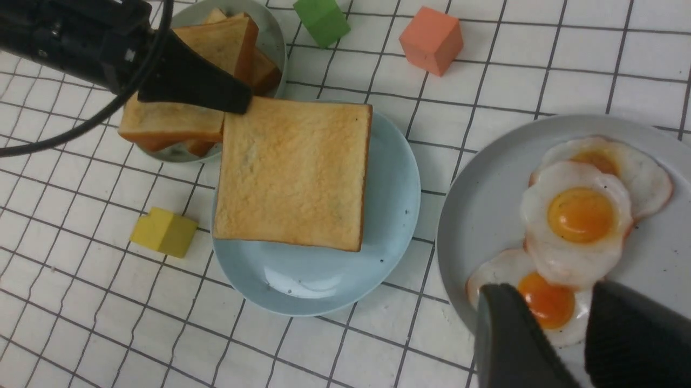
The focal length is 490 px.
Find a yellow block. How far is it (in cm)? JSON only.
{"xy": [164, 230], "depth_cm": 42.8}
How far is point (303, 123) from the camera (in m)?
0.39
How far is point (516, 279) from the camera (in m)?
0.34
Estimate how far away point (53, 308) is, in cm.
49.3
